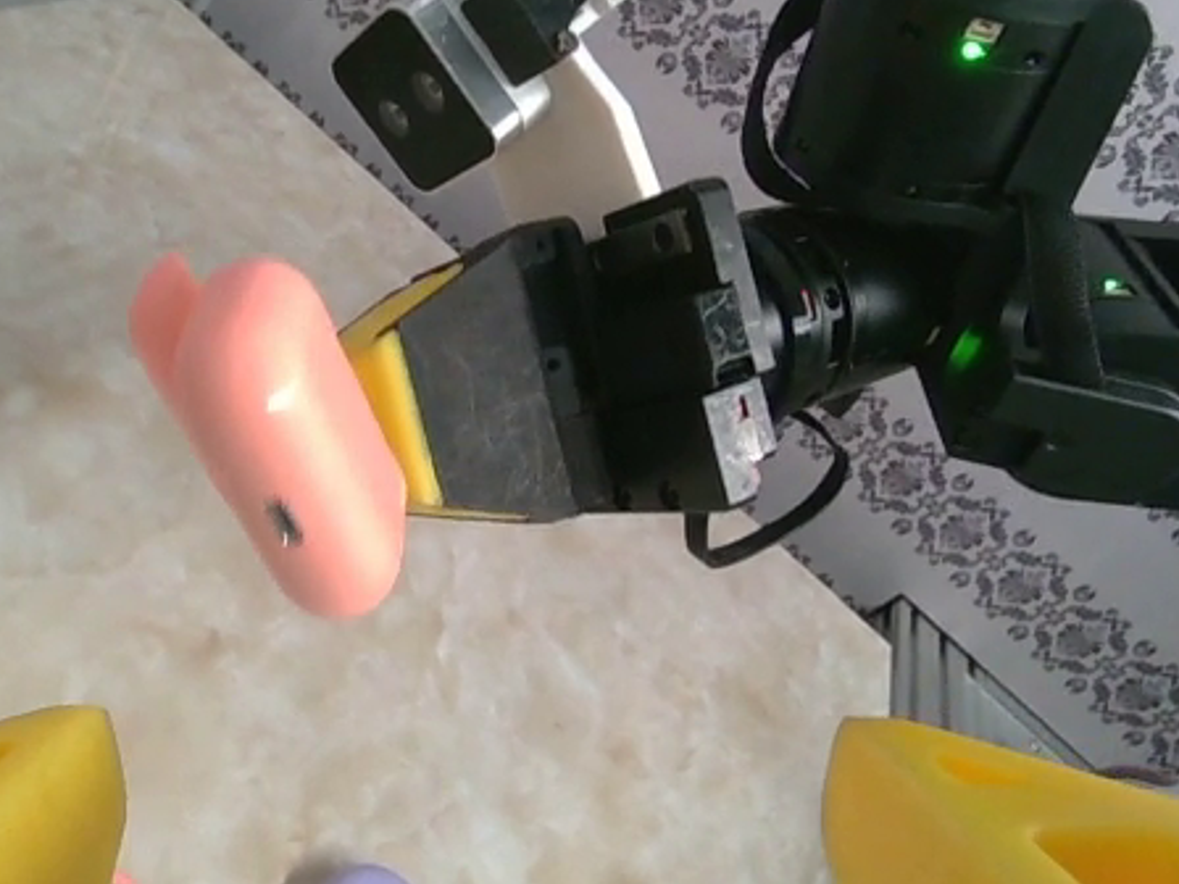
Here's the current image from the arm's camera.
Query: The salmon-pink plastic charging case width?
Result: 29 mm
Query: How far is the salmon-pink plastic charging case from where the picture was taken?
Result: 151 mm
Query: Please, the length of the salmon-pink plastic charging case?
Result: 59 mm
